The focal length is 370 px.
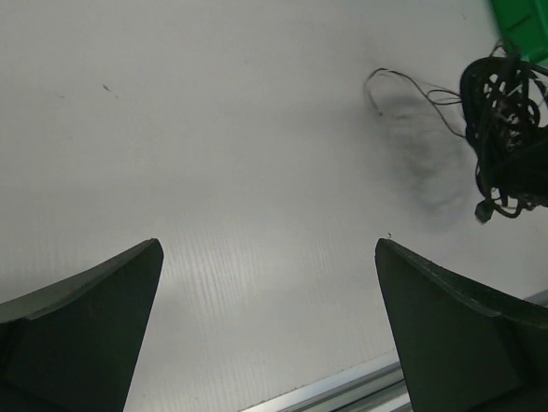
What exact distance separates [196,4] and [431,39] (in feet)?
1.101

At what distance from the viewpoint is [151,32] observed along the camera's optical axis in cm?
32.2

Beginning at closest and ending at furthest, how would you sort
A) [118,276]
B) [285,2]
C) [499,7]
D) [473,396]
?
[473,396], [118,276], [285,2], [499,7]

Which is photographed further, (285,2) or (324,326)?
(285,2)

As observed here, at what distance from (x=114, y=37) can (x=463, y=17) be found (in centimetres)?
51.8

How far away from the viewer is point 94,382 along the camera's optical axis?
94 mm

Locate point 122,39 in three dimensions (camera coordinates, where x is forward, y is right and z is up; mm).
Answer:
(309, -132, 144)

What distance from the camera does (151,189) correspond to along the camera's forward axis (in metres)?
0.292

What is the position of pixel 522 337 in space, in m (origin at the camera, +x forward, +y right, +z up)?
(0.063, 0.043, -0.023)

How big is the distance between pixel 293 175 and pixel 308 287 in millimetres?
107

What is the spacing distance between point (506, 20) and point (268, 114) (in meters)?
0.498

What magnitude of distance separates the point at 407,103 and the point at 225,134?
0.250 meters

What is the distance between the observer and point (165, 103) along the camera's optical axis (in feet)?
1.027

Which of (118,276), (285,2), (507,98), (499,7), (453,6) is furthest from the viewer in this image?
(499,7)

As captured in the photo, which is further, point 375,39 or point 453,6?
point 453,6

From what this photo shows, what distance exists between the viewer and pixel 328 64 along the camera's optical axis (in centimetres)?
40.7

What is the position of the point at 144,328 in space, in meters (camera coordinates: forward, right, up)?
(0.130, -0.048, -0.044)

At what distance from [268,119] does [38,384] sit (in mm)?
312

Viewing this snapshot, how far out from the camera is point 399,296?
4.85 inches

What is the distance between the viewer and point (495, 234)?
0.476m

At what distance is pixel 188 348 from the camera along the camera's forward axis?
10.97 inches

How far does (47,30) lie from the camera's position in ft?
0.929

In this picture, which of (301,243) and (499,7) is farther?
(499,7)
